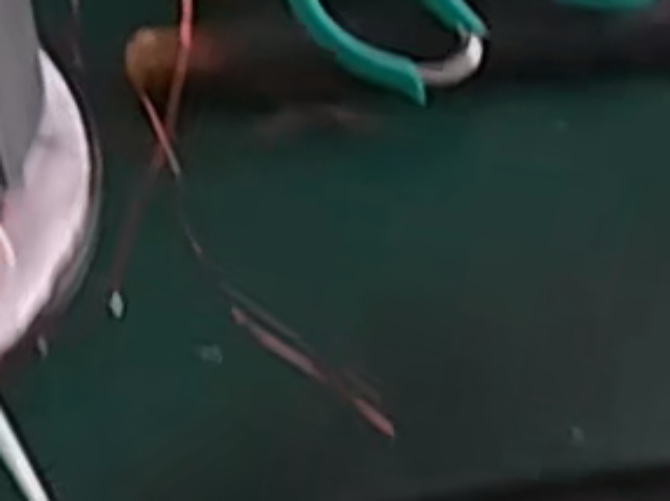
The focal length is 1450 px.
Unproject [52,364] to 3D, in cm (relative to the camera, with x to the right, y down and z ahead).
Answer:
(-7.9, 3.2, 40.6)

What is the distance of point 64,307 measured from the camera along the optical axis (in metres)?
0.42

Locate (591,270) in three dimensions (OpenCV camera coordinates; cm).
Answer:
(7.4, 0.6, 42.7)

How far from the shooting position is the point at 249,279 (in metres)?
0.42

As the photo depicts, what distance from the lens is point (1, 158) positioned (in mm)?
380

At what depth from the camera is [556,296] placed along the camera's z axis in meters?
0.42

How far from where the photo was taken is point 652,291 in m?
0.42

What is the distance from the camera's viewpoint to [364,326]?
41.4cm

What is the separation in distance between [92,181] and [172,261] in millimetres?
37

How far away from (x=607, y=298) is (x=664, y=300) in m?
0.02

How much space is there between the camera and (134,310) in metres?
0.42

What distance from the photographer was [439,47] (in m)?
0.47

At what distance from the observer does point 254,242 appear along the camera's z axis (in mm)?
432

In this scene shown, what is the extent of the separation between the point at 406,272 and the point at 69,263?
0.323ft

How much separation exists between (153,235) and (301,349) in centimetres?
6.0

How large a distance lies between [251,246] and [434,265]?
5.4 cm

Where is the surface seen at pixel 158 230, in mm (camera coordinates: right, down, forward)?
(-53, -6, 431)
